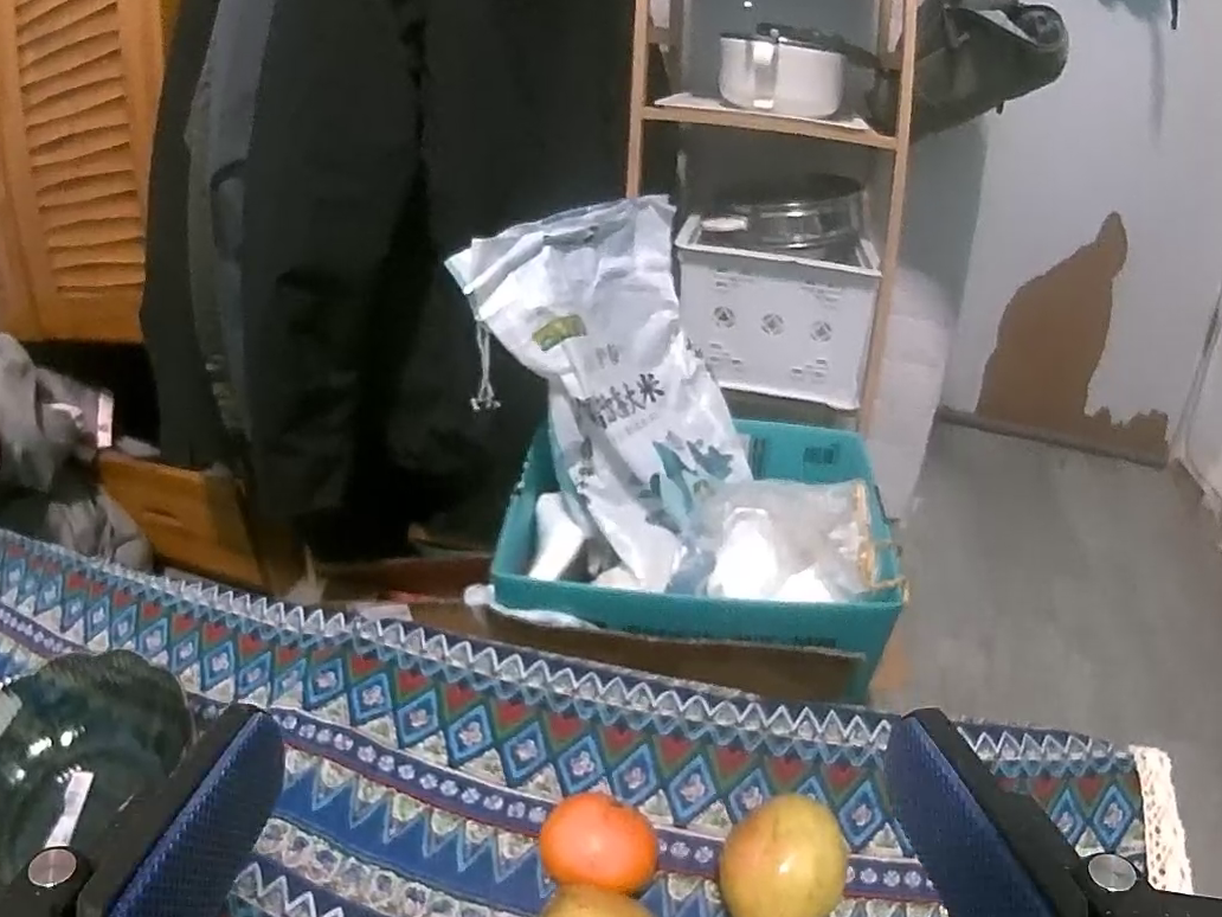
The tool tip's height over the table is 28.3 centimetres.
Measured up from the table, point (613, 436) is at 4.6 centimetres.
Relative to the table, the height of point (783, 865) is 5.1 centimetres.
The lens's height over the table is 39.3 centimetres.
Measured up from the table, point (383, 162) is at 25.6 centimetres.
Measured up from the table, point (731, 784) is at 0.0 centimetres.
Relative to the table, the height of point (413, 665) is 0.0 centimetres.
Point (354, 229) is 20.0 centimetres above the table.
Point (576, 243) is 18.3 centimetres above the table.
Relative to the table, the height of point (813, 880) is 4.8 centimetres.
